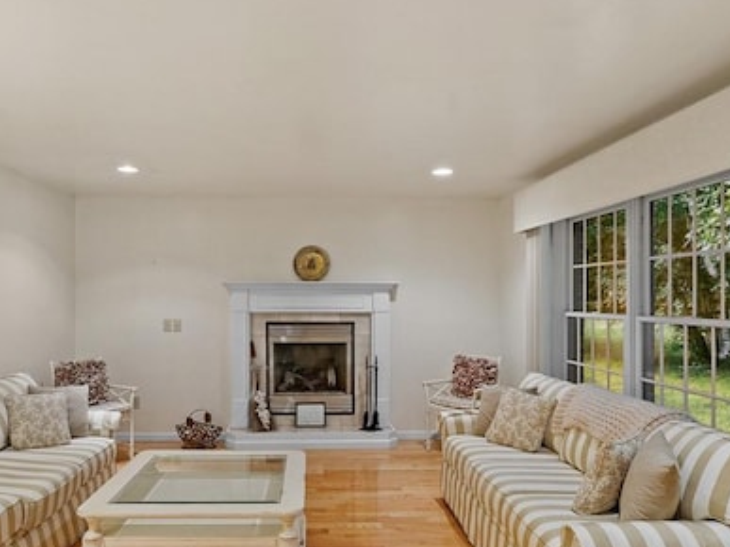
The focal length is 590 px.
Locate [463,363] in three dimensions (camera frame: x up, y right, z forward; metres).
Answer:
(-0.85, 0.91, 5.62)

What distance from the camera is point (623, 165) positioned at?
3643 millimetres

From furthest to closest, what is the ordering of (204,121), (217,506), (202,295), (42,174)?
(202,295) > (42,174) > (204,121) > (217,506)

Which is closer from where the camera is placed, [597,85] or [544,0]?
[544,0]

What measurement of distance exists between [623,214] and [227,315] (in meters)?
3.67

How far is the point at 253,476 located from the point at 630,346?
2483mm

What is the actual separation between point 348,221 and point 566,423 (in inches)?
125

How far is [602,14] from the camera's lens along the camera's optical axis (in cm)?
223

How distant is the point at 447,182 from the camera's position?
5.22 meters

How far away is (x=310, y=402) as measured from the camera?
5.88 meters

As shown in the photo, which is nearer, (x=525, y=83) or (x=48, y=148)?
(x=525, y=83)

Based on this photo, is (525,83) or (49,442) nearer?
(525,83)

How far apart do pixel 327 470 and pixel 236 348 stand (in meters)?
1.56

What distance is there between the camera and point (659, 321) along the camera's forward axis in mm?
3640

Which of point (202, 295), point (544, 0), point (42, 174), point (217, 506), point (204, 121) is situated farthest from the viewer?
point (202, 295)

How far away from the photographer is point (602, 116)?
11.4 feet

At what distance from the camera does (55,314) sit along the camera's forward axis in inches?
207

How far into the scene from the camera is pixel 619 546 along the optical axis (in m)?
2.09

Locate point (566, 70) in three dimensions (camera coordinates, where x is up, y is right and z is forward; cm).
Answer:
(91, 89, 277)

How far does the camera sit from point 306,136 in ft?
12.3

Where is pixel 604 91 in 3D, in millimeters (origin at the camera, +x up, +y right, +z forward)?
(894, 1171, 3065)

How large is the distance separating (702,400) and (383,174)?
2.73 meters

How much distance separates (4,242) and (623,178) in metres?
4.38
